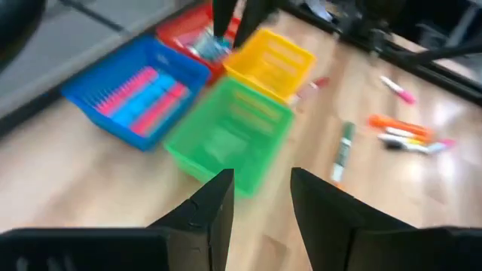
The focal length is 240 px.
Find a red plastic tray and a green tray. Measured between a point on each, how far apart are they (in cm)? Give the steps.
Red plastic tray: pixel (181, 29), depth: about 42.5 cm
Green tray: pixel (228, 136), depth: about 36.7 cm
Offset in the image plane: about 20.6 cm
Depth offset = 42.5 - 36.7 = 5.8 cm
Total distance = sqrt(offset in the image plane^2 + depth offset^2) = sqrt(20.6^2 + 5.8^2) = 21.4 cm
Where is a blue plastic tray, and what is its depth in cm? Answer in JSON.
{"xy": [144, 53], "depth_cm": 36.7}
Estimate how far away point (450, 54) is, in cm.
56.3
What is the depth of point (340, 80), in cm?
52.5
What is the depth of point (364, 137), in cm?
44.0
